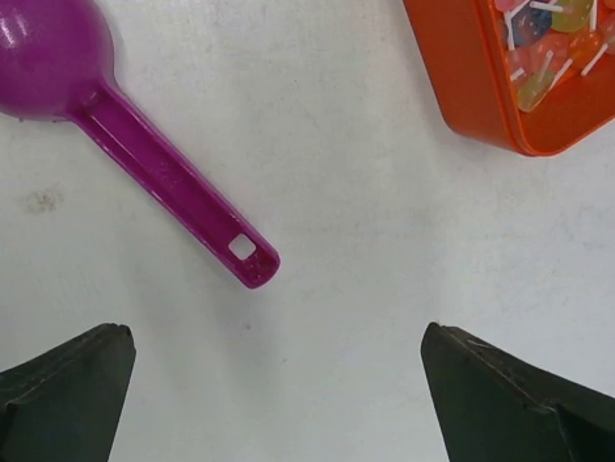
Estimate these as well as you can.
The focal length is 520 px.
Query: how far is the point at (127, 460) from the point at (550, 421) in real life
a. 28.4 cm b. 16.3 cm c. 49.6 cm d. 9.3 cm
Result: a.
Query: how far is the point at (613, 211) from the desk at pixel (361, 251) in real life
a. 9.8 cm b. 18.4 cm
Result: b.
Query: how far is the point at (538, 299) from the purple scoop at pixel (171, 185) in real life
a. 17.1 cm b. 26.3 cm
Result: b.
Query: how far is the point at (412, 5) from the point at (337, 30) in real life
a. 7.7 cm b. 16.4 cm c. 3.7 cm d. 1.7 cm
Result: c.
Query: between the point at (538, 299) and the desk at pixel (361, 251) which is further from camera
a. the desk at pixel (361, 251) b. the point at (538, 299)
Result: b.
Query: I'd like the distance from the camera to the purple scoop at pixel (171, 185).
a. 16.3 cm b. 24.1 cm
Result: b.
